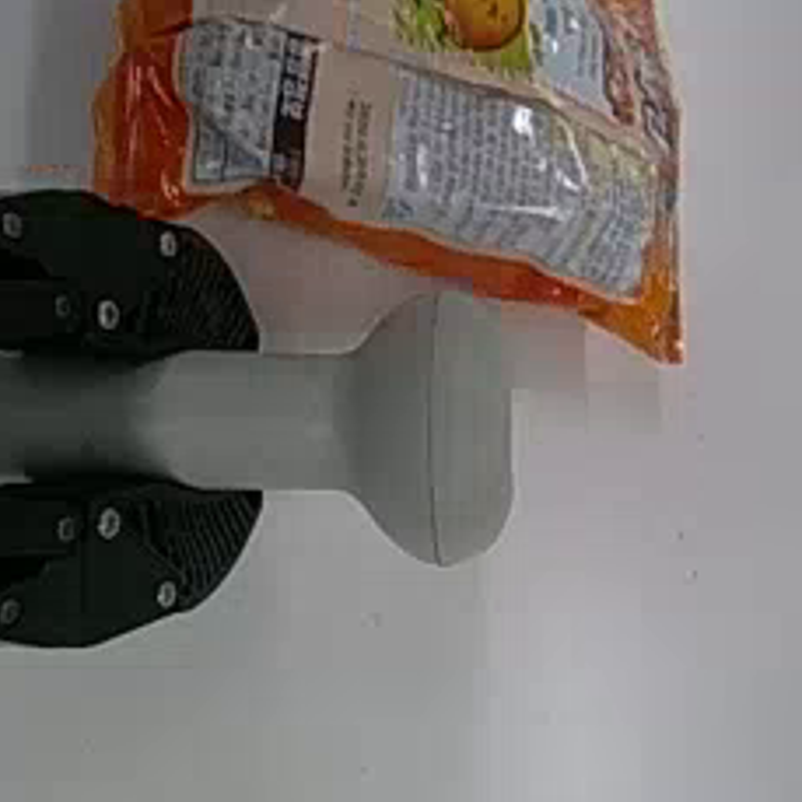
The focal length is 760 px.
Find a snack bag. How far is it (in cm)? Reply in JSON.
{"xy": [397, 145], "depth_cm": 24.1}
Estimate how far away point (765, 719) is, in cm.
38.3
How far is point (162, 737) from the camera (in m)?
0.245
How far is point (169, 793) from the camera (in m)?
0.244
